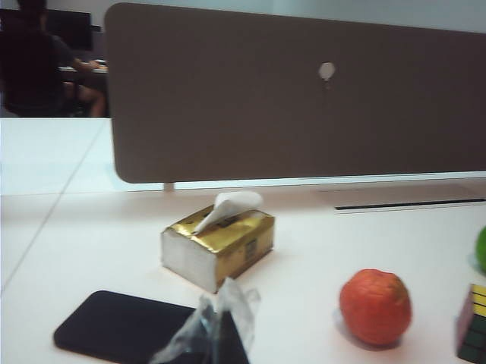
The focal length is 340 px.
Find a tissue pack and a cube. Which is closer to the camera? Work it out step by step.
Tissue pack: pixel (218, 246), depth ≈ 42.3 cm
Cube: pixel (474, 322), depth ≈ 34.0 cm
Depths: 34.0 < 42.3
Closer to the camera: cube
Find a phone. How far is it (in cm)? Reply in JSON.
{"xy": [122, 328], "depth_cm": 35.9}
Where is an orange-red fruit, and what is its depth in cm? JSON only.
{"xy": [376, 307], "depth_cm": 34.2}
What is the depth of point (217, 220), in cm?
46.6
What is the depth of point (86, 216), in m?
0.598
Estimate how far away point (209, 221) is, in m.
0.453
